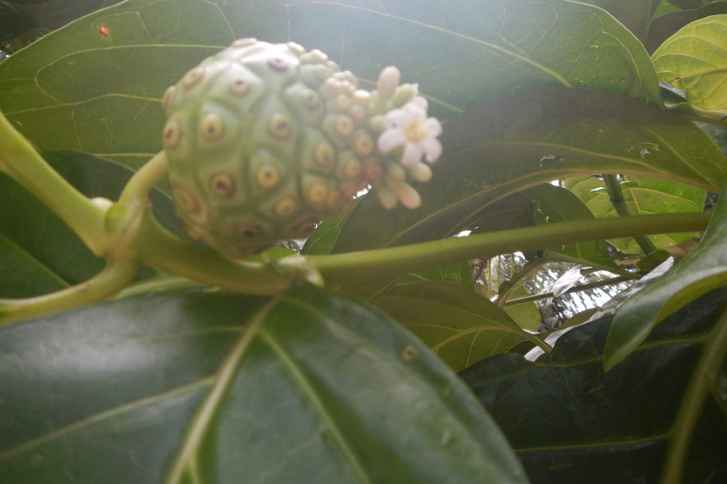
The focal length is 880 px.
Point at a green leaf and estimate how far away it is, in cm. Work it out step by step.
Pixel: (536, 156)
Opposite edges: (343, 227), (689, 122)
Apparent size = √((689 − 343)² + (227 − 122)²) = 362 px
Physical size ≈ 9.6 cm
Depth = focal length × physical size / apparent size = 880 × 9.6 / 362 = 23.3 cm
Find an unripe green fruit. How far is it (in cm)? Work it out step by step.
Pixel: (278, 145)
Opposite edges: (169, 161), (435, 123)
Apparent size = √((435 − 169)² + (161 − 123)²) = 269 px
Physical size ≈ 5.1 cm
Depth = focal length × physical size / apparent size = 880 × 5.1 / 269 = 16.7 cm
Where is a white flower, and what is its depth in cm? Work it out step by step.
Pixel: (411, 133)
Opposite edges: (400, 107), (427, 162)
Apparent size = √((427 − 400)² + (162 − 107)²) = 61 px
Physical size ≈ 1.2 cm
Depth = focal length × physical size / apparent size = 880 × 1.2 / 61 = 17.3 cm
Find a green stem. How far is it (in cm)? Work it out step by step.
Pixel: (491, 247)
Opposite edges: (274, 264), (708, 217)
Apparent size = √((708 − 274)² + (264 − 217)²) = 437 px
Physical size ≈ 10.2 cm
Depth = focal length × physical size / apparent size = 880 × 10.2 / 437 = 20.5 cm
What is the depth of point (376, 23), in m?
0.218
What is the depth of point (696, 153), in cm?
24.1
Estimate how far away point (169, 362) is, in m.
0.167
